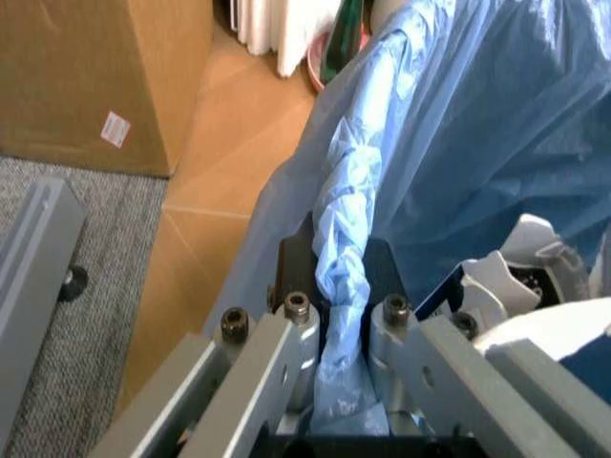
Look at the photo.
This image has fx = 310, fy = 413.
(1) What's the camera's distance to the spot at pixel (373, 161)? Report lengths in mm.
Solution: 106 mm
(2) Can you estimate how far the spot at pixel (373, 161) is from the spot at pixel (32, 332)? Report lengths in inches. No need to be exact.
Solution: 17 in
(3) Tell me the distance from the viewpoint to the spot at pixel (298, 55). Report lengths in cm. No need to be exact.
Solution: 67 cm
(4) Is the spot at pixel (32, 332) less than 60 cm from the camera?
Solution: yes
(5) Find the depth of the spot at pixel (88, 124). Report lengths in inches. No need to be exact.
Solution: 17 in
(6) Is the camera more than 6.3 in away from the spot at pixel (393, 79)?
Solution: no
